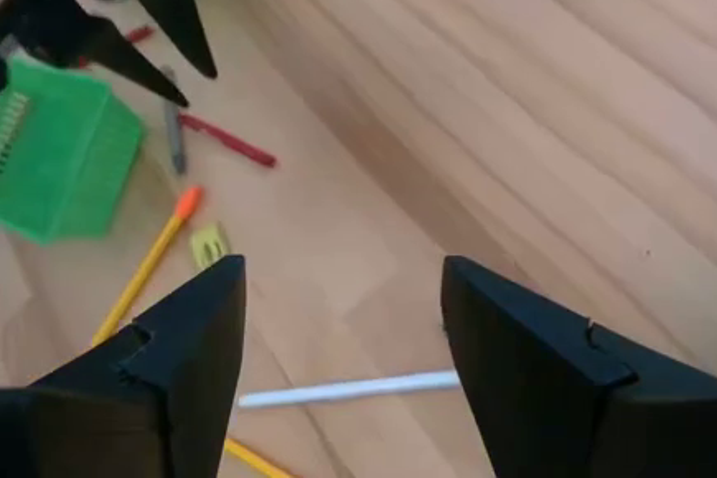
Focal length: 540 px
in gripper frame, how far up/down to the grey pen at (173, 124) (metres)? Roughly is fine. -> 0.04 down
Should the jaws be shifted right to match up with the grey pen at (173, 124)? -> Nope
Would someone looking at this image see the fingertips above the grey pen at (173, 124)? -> Nope
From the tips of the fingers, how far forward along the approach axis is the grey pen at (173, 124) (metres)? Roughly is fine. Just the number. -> 0.28
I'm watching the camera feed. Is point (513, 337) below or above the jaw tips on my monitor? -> Below
